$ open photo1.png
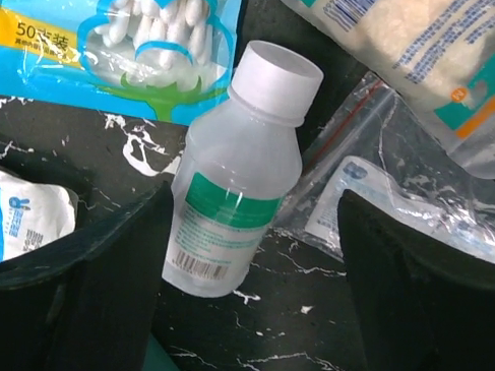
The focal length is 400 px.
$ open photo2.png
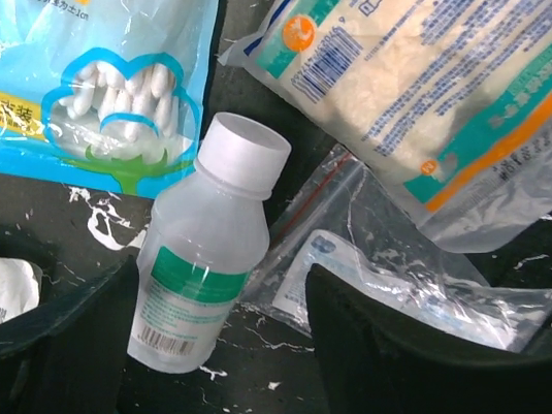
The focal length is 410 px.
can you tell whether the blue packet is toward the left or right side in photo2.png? Left
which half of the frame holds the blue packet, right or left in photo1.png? Left
